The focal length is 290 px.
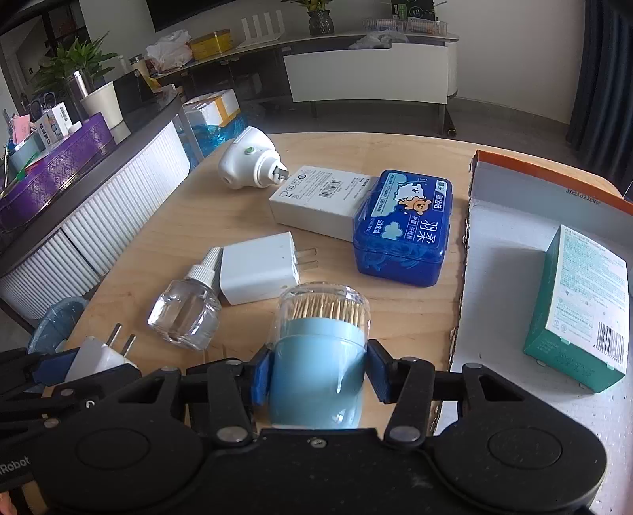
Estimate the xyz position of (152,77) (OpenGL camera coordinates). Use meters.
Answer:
(-0.862, 1.041, -1.086)

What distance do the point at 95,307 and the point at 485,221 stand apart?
360 mm

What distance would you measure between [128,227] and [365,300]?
0.541 m

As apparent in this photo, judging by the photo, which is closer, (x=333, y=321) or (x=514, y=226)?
(x=333, y=321)

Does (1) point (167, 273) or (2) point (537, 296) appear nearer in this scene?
(2) point (537, 296)

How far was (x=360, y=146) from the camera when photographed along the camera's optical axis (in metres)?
0.319

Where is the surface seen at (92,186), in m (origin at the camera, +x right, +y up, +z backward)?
(-0.358, 0.144, -0.350)

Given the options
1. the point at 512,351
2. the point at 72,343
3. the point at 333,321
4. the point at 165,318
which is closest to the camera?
the point at 333,321

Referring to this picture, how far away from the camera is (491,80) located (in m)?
1.032

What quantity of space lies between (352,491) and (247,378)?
65 mm

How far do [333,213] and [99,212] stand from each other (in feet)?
1.534

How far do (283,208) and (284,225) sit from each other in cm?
2.0

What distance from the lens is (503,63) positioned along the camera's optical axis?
0.925m

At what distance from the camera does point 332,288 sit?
13.1 cm

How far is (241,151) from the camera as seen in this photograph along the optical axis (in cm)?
26.2

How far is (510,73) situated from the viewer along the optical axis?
0.951 metres

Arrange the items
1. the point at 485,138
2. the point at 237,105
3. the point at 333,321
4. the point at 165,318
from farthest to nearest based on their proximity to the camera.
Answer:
the point at 237,105
the point at 485,138
the point at 165,318
the point at 333,321

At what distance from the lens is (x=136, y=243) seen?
0.899ft

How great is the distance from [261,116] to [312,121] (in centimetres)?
29.9

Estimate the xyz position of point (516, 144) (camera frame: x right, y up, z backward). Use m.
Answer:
(0.882, 0.595, -0.995)

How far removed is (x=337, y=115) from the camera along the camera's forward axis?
129.0cm

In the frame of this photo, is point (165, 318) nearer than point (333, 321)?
No

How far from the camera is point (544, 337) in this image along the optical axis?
12.3 cm
